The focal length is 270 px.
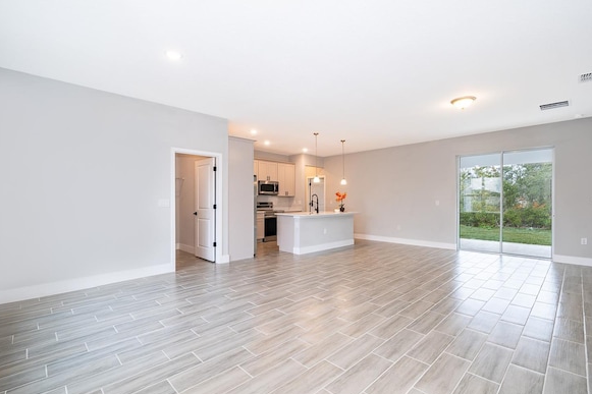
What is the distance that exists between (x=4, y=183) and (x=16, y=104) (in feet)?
3.29

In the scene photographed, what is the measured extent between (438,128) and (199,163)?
5361mm

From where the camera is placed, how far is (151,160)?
454 cm

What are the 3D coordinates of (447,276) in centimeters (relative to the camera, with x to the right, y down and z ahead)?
(254, 133, 449)

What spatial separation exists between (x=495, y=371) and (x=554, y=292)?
2661mm

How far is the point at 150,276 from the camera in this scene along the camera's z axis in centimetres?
450

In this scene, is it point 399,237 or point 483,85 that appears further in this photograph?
point 399,237

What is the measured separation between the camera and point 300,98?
429 cm

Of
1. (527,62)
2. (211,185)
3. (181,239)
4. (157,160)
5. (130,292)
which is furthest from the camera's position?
(181,239)

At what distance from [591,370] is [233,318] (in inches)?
121

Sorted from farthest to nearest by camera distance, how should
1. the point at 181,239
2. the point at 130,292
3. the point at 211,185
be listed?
1. the point at 181,239
2. the point at 211,185
3. the point at 130,292

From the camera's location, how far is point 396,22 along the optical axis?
2439mm

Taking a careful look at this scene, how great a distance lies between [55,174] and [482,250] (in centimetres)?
841

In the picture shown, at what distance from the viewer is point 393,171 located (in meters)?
8.08

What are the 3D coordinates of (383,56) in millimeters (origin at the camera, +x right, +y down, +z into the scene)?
(970, -1548, 3010)

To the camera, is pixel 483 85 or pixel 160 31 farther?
pixel 483 85

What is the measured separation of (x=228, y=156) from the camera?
5.66 meters

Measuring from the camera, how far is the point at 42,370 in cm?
208

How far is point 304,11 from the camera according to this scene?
7.64 feet

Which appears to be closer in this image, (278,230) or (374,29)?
(374,29)

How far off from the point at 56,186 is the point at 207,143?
2.32m

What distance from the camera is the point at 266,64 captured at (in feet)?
10.6

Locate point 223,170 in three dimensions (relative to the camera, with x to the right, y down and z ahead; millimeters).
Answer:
(-1432, -523, 5460)
